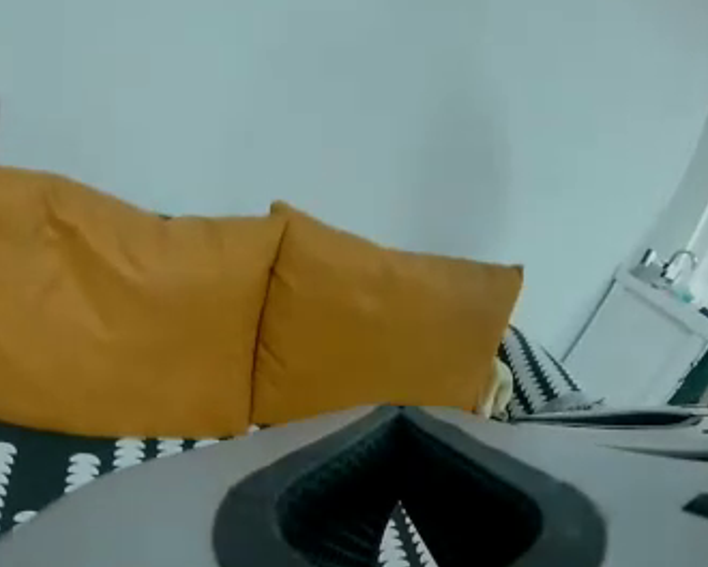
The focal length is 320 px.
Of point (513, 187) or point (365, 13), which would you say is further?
point (513, 187)

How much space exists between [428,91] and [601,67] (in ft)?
1.803

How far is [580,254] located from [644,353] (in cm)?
58.3

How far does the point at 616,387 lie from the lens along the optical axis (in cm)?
113.5

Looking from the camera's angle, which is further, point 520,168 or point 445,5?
point 520,168

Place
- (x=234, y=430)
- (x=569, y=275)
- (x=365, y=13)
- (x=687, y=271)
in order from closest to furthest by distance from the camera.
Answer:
(x=365, y=13), (x=234, y=430), (x=569, y=275), (x=687, y=271)

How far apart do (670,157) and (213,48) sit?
1578 mm

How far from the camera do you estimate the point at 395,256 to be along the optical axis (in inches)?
20.59

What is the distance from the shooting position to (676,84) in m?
0.699

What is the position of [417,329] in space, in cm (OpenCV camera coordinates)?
(10.7, 8.0, 54.5)

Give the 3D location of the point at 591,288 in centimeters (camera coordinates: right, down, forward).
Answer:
(97.5, 4.2, 113.8)

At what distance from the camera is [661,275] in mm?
1225

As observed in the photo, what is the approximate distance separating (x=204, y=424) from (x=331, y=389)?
8.22 inches

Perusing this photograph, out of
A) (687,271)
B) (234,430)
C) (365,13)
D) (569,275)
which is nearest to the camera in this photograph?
(365,13)

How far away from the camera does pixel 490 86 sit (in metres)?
0.543

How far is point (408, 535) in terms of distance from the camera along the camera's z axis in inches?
17.59

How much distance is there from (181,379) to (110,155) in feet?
1.157

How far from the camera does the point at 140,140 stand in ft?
1.416

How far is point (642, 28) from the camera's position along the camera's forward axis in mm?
542

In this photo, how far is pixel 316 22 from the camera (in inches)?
15.98

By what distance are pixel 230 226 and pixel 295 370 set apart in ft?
0.799

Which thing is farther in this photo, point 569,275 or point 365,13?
point 569,275

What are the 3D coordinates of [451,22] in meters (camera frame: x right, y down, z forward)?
(0.165, -0.463, 0.451)
